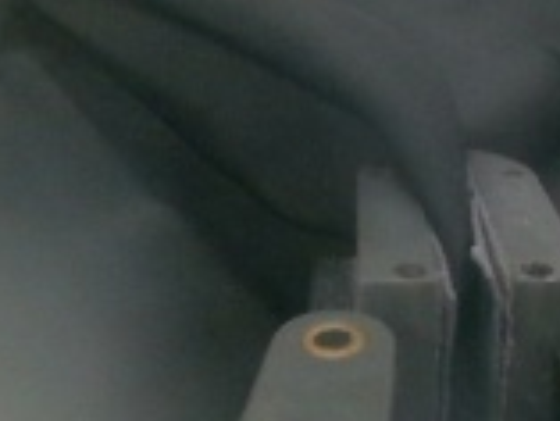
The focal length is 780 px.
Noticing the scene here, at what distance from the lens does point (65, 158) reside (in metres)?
0.159

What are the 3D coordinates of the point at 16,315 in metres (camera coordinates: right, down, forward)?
(-0.042, 0.017, 0.133)

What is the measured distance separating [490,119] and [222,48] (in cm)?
5.4

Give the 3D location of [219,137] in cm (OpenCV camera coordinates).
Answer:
(-1.1, -1.4, 14.5)

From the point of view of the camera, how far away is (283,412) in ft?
0.207

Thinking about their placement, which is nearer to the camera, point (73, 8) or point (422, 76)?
point (422, 76)

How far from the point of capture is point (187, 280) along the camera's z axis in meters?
0.139

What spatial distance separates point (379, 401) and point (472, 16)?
0.402 feet

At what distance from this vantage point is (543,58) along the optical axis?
0.515 ft

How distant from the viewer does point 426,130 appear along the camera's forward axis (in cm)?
10.4

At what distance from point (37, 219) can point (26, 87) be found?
0.118ft

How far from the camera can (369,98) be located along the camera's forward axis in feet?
0.366

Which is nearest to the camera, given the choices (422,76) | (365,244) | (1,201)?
(365,244)

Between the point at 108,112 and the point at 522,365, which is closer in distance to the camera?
the point at 522,365

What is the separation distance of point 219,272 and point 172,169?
0.027m

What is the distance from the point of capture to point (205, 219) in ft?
0.481

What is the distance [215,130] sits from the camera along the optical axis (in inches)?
5.71

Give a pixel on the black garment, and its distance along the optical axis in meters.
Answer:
(365, 44), 0.118 meters
